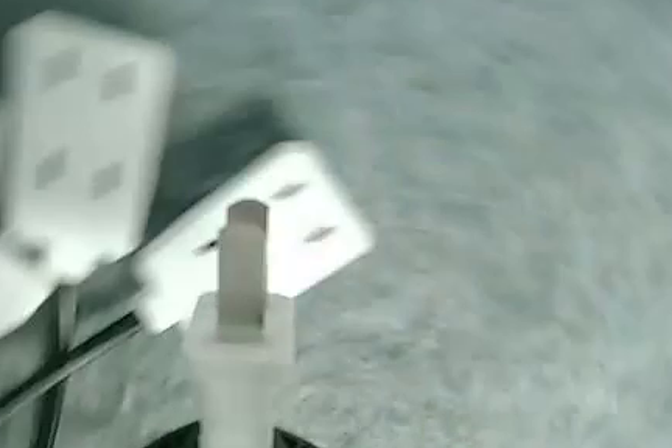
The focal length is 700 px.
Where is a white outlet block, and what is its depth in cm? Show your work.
Location: (91, 84)
Opposite edges: (81, 279), (91, 24)
Size in pixels = √((91 − 81)² + (279 − 24)²) = 255 px
Actual size ≈ 5.8 cm
Distance = focal length × actual size / size in pixels = 700 × 5.8 / 255 = 15.9 cm
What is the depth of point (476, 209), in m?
0.178
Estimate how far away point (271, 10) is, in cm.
16.3
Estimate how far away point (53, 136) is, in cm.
14.8
